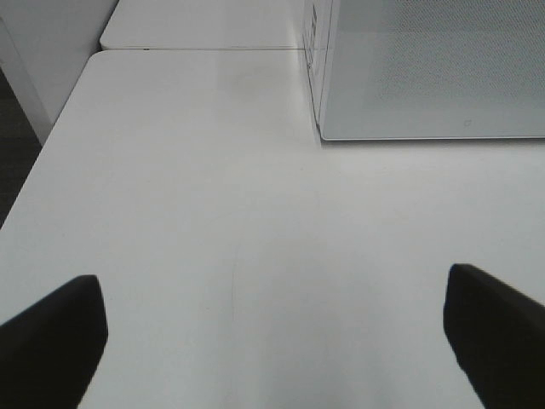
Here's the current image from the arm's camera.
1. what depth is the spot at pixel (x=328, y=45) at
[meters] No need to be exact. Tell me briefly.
Looking through the camera, the spot at pixel (x=328, y=45) is about 0.45 m away.
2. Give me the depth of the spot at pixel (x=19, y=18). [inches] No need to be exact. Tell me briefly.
The spot at pixel (x=19, y=18) is at a depth of 19 in.
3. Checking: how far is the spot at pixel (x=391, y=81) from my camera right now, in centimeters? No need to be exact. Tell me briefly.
The estimated depth of the spot at pixel (x=391, y=81) from the camera is 47 cm.
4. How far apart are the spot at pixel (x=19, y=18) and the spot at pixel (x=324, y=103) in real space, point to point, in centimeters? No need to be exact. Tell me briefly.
The distance from the spot at pixel (x=19, y=18) to the spot at pixel (x=324, y=103) is 37 cm.
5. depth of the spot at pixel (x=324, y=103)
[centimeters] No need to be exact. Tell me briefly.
The depth of the spot at pixel (x=324, y=103) is 50 cm.
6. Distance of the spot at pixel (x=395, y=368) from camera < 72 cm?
yes
